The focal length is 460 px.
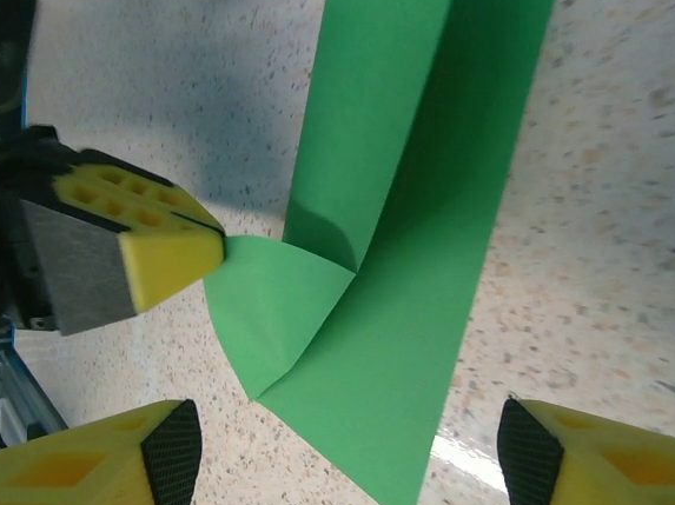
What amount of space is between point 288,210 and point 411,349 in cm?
8.6

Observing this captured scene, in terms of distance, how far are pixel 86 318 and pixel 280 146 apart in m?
0.112

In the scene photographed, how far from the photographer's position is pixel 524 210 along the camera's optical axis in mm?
138

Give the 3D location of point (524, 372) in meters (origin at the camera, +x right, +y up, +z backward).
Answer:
(0.057, -0.036, -0.138)

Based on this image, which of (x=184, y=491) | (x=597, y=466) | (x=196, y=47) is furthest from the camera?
(x=196, y=47)

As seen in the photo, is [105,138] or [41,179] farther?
[105,138]

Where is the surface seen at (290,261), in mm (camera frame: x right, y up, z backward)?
(-17, -3, -169)

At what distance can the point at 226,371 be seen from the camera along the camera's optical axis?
0.254 meters

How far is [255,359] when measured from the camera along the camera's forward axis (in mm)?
189

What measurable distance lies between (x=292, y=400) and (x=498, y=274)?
11.6 centimetres

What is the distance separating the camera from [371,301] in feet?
0.591

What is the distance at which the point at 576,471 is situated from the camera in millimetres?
64

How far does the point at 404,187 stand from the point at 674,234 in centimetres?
8.5

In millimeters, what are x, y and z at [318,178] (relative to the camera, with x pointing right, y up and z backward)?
(-8, 30, -188)

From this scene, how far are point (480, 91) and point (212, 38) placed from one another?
183 millimetres

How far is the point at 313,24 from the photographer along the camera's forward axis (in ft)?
0.676

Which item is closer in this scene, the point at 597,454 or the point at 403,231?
the point at 597,454

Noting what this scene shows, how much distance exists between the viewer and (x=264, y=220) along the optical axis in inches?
9.06

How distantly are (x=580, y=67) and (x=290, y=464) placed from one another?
19.7 centimetres

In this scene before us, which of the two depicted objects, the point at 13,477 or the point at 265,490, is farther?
the point at 265,490

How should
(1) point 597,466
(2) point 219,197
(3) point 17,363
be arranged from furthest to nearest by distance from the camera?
1. (3) point 17,363
2. (2) point 219,197
3. (1) point 597,466

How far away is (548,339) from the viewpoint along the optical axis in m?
0.133

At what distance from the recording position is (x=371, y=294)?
7.08 inches
